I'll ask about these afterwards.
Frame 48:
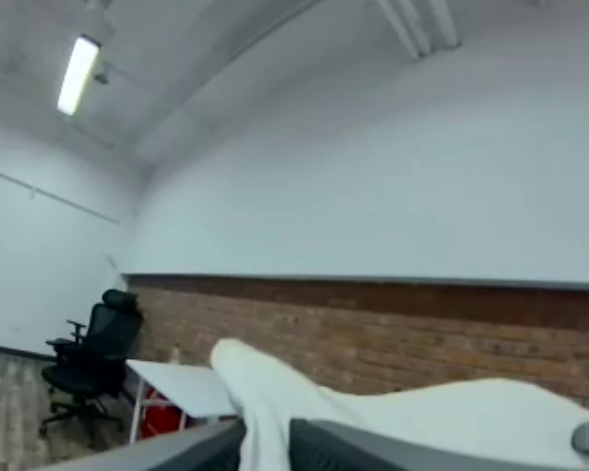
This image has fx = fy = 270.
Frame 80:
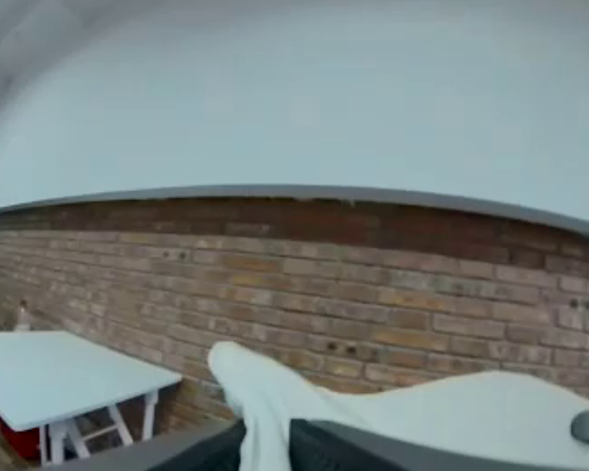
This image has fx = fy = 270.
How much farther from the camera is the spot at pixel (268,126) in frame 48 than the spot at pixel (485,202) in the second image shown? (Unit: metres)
1.51 m
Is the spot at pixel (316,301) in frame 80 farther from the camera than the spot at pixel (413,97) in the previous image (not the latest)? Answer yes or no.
No
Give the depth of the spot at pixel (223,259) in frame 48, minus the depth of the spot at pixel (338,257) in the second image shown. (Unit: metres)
1.00 m
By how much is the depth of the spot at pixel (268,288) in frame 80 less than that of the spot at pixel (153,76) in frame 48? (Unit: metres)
1.56 m
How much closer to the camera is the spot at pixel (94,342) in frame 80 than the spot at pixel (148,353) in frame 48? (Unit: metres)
1.33 m
